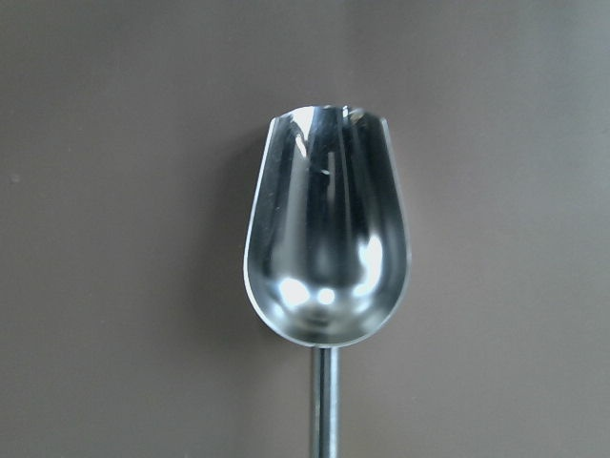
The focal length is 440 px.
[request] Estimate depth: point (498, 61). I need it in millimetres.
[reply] ~266 millimetres.
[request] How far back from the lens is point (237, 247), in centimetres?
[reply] ~29.1 centimetres.
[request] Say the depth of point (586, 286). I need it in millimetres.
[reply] ~278 millimetres.
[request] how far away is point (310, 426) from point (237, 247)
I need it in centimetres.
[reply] ~13.2 centimetres.
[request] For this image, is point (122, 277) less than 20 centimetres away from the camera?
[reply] Nope.
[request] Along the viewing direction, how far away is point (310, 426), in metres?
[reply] ~0.302 metres.
